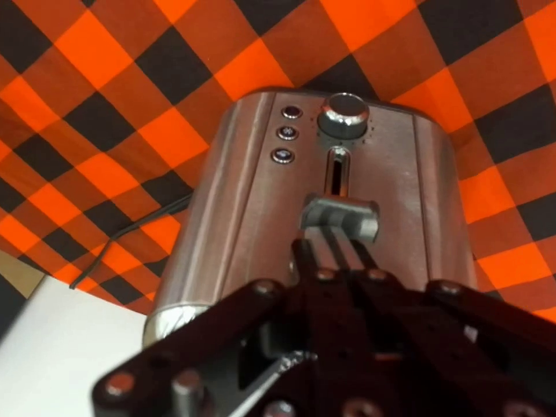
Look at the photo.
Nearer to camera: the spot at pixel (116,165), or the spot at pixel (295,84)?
The spot at pixel (295,84).
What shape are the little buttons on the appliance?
Round
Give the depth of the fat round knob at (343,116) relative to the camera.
Around 228 mm.
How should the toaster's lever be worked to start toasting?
Press it down gently along its slot
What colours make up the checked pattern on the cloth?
Orange-red and black
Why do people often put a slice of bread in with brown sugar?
To keep the sugar soft
